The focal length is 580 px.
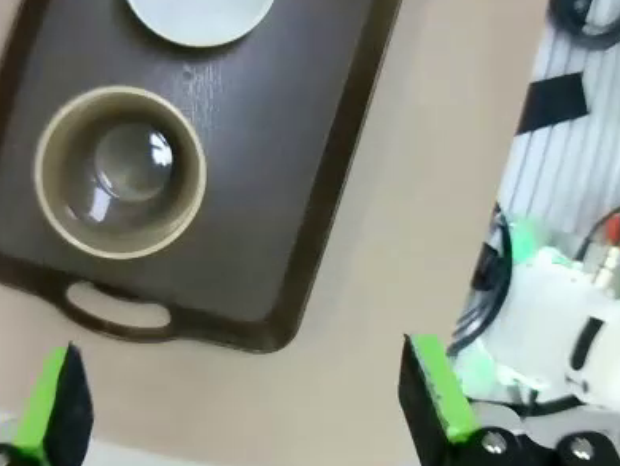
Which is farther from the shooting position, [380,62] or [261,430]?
[261,430]

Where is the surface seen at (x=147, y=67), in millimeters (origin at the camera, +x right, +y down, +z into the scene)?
(-128, -129, 427)

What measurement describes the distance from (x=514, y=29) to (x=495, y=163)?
0.436 ft

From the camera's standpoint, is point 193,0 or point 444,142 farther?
point 444,142

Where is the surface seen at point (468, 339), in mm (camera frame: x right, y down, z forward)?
(188, 127, 662)

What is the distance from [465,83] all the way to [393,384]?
28.8 centimetres

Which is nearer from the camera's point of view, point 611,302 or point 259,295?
point 259,295

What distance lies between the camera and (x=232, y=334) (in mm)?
467

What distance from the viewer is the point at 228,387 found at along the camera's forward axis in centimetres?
48.7

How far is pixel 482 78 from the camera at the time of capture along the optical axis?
0.512 meters

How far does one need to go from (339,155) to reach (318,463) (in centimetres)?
29.0

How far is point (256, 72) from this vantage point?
45.1 centimetres

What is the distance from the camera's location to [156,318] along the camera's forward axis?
1.486ft

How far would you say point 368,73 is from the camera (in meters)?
0.459

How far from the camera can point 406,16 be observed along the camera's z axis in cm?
48.2

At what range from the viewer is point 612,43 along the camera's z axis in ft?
2.319

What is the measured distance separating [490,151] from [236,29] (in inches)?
10.54
